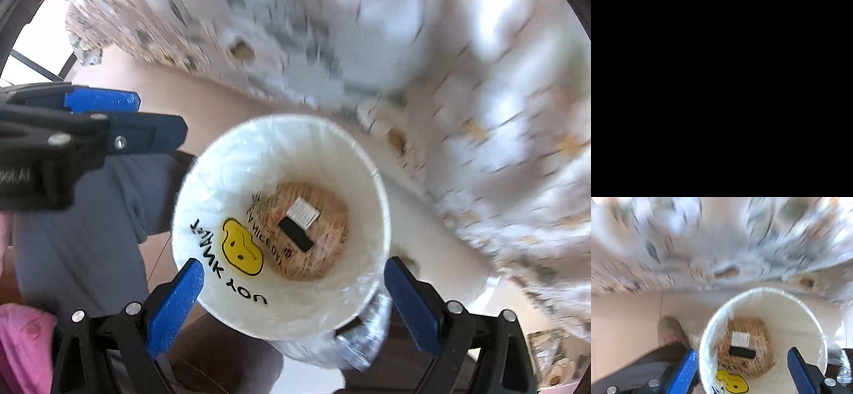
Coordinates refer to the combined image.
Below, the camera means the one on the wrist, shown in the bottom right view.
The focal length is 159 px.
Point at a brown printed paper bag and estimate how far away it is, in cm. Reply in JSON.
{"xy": [755, 346], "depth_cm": 53.0}
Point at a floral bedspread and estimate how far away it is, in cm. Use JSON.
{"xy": [716, 229], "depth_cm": 9.8}
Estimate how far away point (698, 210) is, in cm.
8.4
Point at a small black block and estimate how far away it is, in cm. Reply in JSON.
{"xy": [742, 353], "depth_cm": 51.5}
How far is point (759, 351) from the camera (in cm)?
53.0
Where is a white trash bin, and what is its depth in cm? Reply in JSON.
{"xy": [793, 335], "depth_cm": 37.3}
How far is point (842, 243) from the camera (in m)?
0.108
